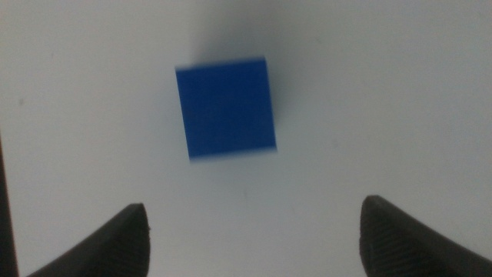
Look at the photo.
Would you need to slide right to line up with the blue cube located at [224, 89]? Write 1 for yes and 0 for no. 0
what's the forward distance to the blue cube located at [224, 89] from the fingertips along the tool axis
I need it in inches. 3.3 in
